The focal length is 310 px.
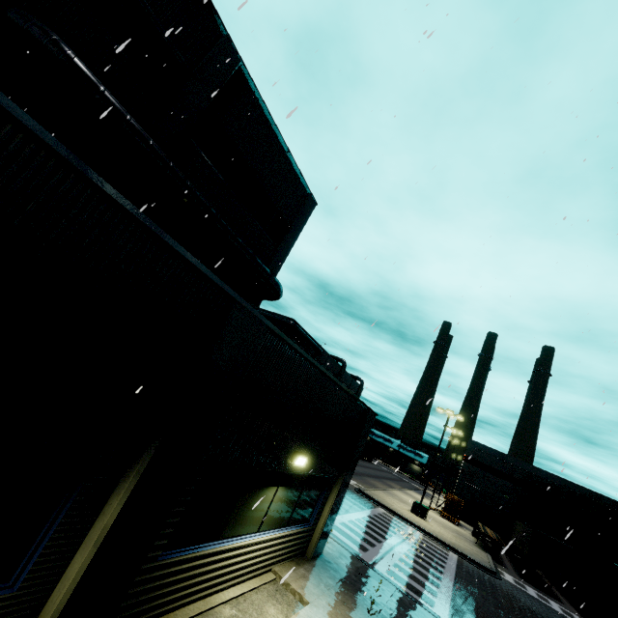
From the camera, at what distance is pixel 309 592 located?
7.86 meters

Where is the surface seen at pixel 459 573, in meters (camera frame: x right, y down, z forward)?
(8.57, 15.08, 17.64)

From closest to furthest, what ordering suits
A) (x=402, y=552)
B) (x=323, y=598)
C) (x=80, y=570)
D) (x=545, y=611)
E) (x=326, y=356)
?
(x=80, y=570), (x=323, y=598), (x=402, y=552), (x=545, y=611), (x=326, y=356)

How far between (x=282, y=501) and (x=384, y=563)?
29.3 feet

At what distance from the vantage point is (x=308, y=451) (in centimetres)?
823

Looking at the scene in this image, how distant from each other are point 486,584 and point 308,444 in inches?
752

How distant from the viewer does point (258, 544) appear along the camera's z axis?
7.23m

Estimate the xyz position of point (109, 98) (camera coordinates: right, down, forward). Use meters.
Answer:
(-5.54, -5.86, 8.59)

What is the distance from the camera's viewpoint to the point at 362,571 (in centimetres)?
1069

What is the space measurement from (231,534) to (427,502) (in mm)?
48072

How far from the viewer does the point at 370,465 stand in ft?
204

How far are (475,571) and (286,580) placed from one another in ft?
63.8

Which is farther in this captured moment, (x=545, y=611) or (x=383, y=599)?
(x=545, y=611)

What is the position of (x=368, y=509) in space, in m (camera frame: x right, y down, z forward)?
(4.25, 14.34, 22.11)

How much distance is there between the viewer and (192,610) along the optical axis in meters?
5.62

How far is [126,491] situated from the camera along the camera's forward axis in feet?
12.8

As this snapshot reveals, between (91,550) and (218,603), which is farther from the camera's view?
(218,603)

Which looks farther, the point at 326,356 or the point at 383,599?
the point at 326,356

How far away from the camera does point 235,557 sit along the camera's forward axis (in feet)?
21.6

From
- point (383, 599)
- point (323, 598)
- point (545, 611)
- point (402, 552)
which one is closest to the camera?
point (323, 598)

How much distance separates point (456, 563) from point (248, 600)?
1923cm

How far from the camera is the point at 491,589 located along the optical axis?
17.7 m

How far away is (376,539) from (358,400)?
11.3m
